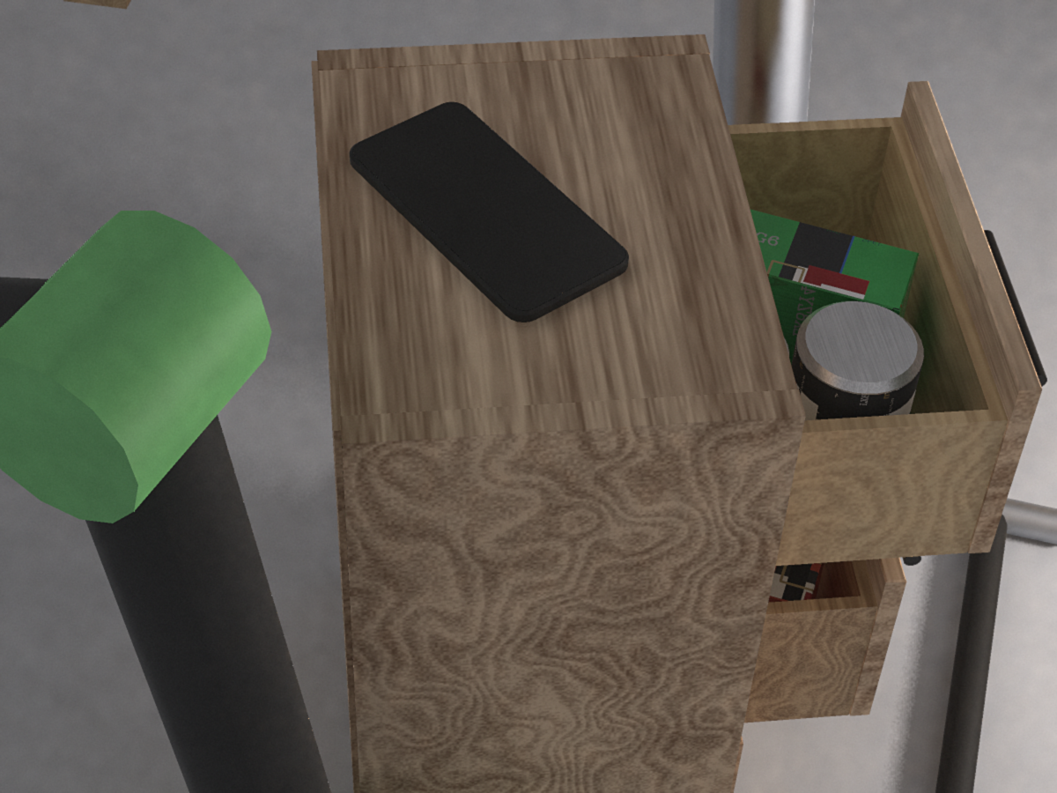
Query: Tell me the distance between the camera and point (388, 778). Round it.
Result: 119cm
Query: Find which of point (504, 150) and point (946, 734) lies farther from the camera.
Result: point (946, 734)
Query: Give me the depth of the phone at (489, 211). Round it.
Result: 107cm
